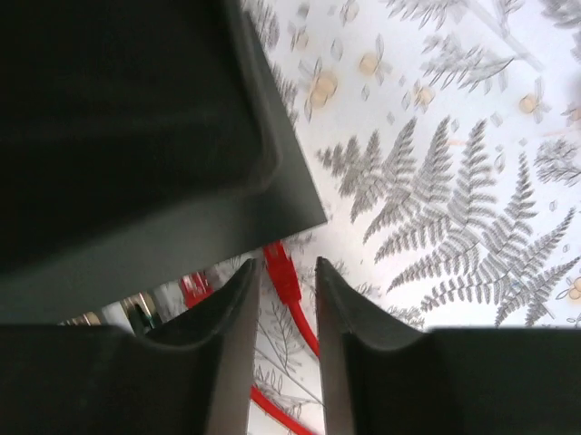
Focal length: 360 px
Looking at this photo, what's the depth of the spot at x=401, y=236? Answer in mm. Looking through the camera, the spot at x=401, y=236 is about 191 mm away.
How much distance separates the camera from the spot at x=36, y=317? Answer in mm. Measured from the camera, the spot at x=36, y=317 is 159 mm away.
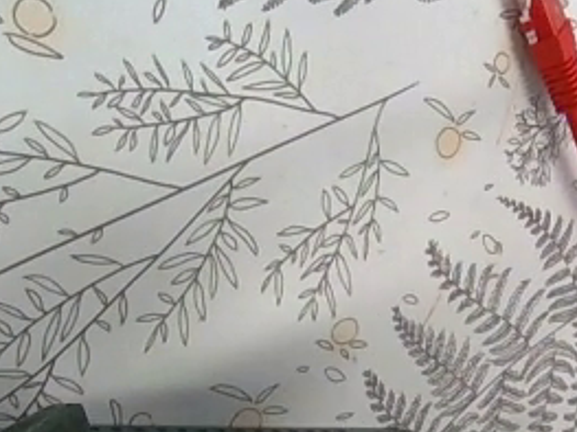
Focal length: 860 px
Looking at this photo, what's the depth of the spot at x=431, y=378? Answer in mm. Looking through the camera, the spot at x=431, y=378 is about 230 mm away.
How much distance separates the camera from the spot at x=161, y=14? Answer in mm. Measured from the camera, the spot at x=161, y=14 is 175 mm away.
